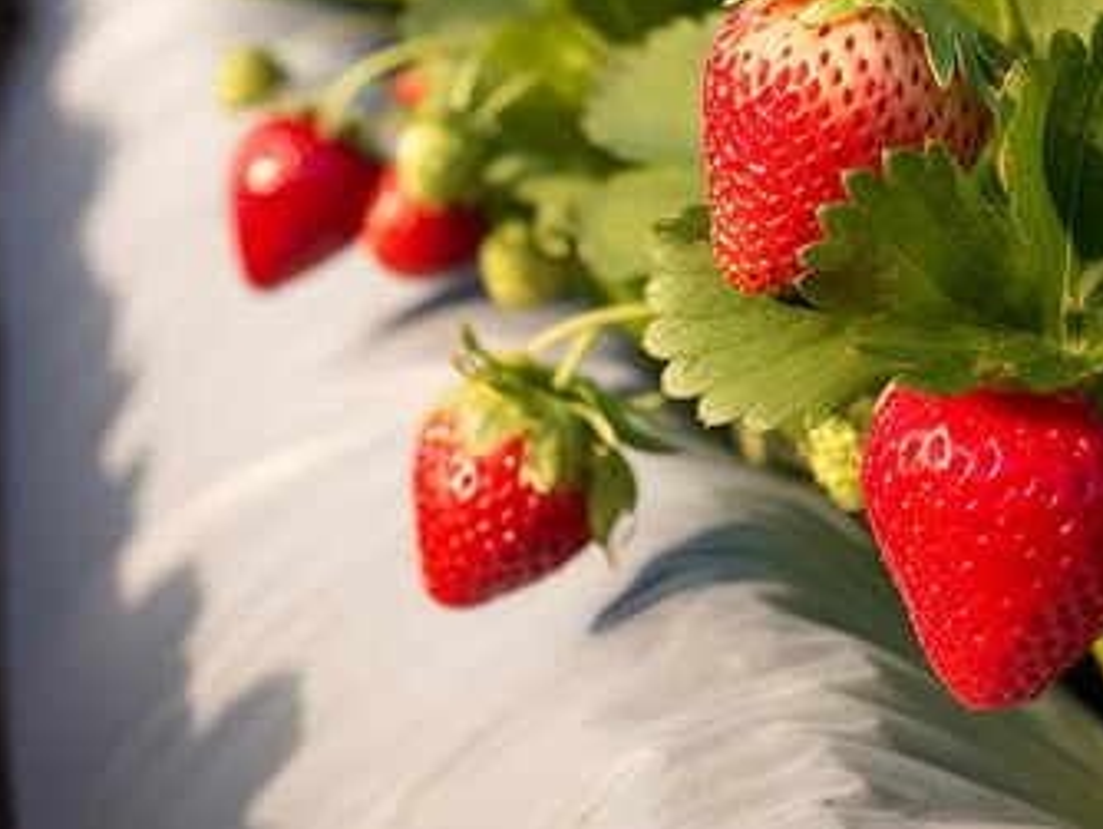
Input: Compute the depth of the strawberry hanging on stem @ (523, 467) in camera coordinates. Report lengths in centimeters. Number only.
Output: 56.1
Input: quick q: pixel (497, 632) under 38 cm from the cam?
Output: no
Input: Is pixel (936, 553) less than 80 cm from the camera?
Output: yes
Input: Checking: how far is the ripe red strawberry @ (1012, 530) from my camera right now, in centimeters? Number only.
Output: 48.0
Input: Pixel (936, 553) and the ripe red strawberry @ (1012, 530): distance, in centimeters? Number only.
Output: 1.3
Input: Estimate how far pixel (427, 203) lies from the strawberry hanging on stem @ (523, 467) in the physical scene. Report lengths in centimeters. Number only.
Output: 14.0
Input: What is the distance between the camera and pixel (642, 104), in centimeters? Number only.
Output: 60.4
